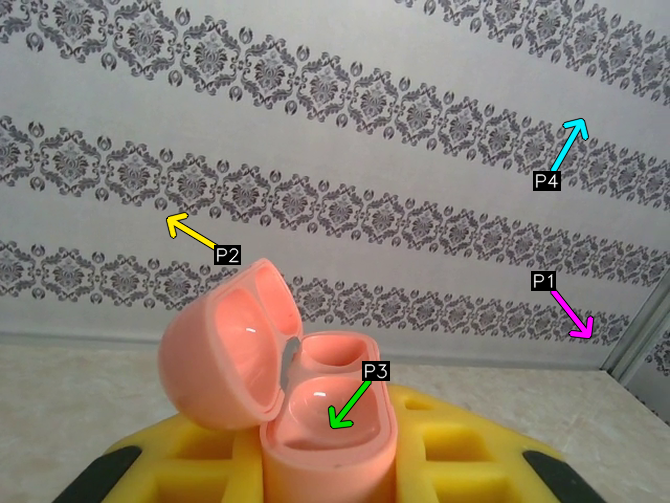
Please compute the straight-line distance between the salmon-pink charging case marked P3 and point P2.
44.5 centimetres
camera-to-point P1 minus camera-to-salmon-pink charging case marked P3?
68.4 centimetres
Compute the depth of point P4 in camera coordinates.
54.2 centimetres
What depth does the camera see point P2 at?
47.0 centimetres
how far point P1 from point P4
41.5 centimetres
